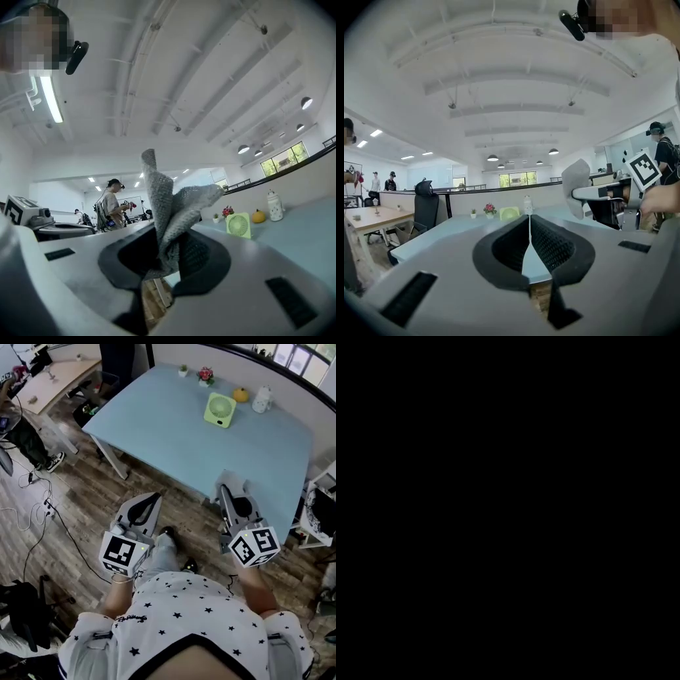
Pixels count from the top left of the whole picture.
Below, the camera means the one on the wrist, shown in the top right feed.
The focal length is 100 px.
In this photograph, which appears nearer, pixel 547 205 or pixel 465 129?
pixel 547 205

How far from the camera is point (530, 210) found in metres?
0.848

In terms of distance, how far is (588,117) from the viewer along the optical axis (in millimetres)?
3253

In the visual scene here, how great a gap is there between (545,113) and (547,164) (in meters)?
3.679

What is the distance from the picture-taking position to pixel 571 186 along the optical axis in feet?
0.674

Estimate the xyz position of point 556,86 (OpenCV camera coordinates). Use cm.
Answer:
(125.5, -248.1, 229.1)

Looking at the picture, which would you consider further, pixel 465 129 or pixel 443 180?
pixel 443 180

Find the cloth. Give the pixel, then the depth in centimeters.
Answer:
(577, 178), 20.1 centimeters

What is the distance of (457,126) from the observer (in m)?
3.988

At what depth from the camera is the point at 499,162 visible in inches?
264.41

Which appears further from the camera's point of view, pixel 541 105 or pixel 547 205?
pixel 541 105

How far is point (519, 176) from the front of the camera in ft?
21.172

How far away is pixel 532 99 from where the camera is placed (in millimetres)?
3011

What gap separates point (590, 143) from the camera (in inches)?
138.92

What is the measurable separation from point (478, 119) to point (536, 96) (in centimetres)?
244.7

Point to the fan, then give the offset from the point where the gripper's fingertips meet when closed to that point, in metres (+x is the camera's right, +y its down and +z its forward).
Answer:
(509, 213), offset (-0.046, 0.260, 0.540)

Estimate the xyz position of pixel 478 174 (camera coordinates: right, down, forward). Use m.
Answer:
(-2.263, 0.459, 6.573)

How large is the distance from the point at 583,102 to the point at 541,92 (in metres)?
1.713

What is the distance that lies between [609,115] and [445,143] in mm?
6024
